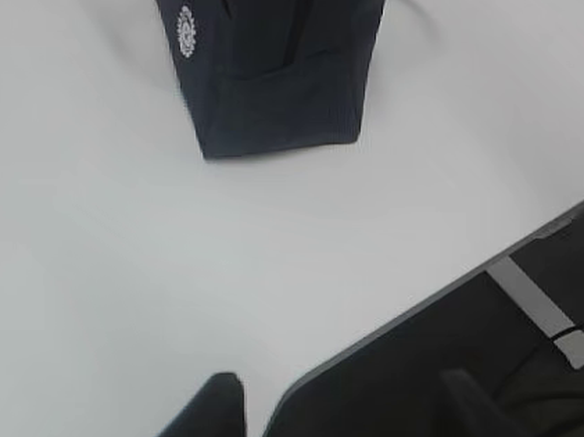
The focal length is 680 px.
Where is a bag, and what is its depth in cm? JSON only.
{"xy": [269, 13], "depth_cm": 40.3}
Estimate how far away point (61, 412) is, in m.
0.382
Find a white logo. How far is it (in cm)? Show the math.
Pixel: (186, 31)
Edge pixels: (187, 6), (187, 57)
Size in pixels = 57 - 6 = 51 px
Physical size ~ 3.4 cm
Depth = focal length * physical size / size in pixels = 680 * 3.4 / 51 = 45.3 cm
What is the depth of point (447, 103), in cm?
54.5
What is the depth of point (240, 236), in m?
0.458
